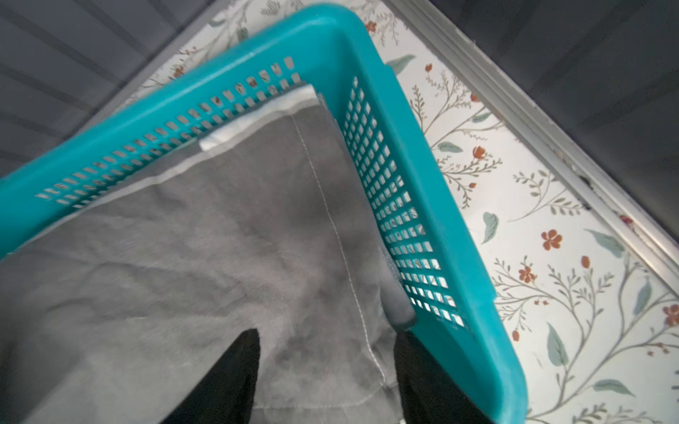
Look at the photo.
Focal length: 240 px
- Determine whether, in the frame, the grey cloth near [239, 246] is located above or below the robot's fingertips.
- The grey cloth near [239, 246] appears above the robot's fingertips in the frame.
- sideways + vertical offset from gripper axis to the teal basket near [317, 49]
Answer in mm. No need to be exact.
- To line the gripper up with the teal basket near [317, 49] in its own frame, it should move 13 mm left and 108 mm up.
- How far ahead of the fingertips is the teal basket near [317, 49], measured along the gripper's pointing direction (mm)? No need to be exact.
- The remaining forward travel before the fingers are even with the teal basket is 136 mm.
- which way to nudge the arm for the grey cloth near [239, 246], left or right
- The side of the gripper that the grey cloth is on is the left.
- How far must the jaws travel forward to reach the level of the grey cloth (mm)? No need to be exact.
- The approach-axis offset between the TCP and the grey cloth is 73 mm.
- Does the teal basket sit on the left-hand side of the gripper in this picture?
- Yes.
